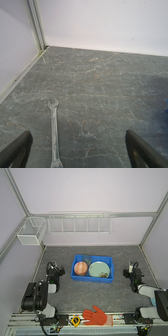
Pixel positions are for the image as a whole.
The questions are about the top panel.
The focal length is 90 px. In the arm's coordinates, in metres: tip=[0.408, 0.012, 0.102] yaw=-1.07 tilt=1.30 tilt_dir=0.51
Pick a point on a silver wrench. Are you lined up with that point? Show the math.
Silver wrench: at (54, 130)
Where the gripper would land if it went straight down: (76, 160)
Gap right in the image ≈ -0.043 m
Gap up in the image ≈ 0.043 m
Image right, in the arm's axes = (cos(yaw), sin(yaw)) = (cos(-1.07), sin(-1.07)) = (0.480, -0.877)
Image up, in the arm's axes = (-sin(yaw), cos(yaw)) = (0.877, 0.480)
Move = gap right × image right + gap up × image up = -0.043 × (0.480, -0.877) + 0.043 × (0.877, 0.480) = (0.017, 0.058) m
Goal = tip + move = (0.408, 0.012) + (0.017, 0.058) = (0.425, 0.070) m
Distance to move = √(0.017² + 0.058²) = 0.060 m
Lined up (within 0.02 m)? 0.060 ≥ 0.02, so no
